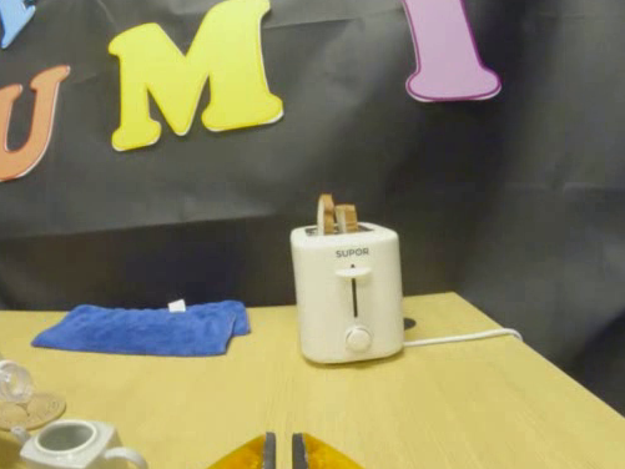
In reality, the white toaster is 12.0 centimetres wide.
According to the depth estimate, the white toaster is 42.2 centimetres from the camera.
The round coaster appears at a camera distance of 33.0 centimetres.
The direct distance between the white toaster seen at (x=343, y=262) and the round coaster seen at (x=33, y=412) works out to 38.8 centimetres.
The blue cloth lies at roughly 57.6 centimetres from the camera.
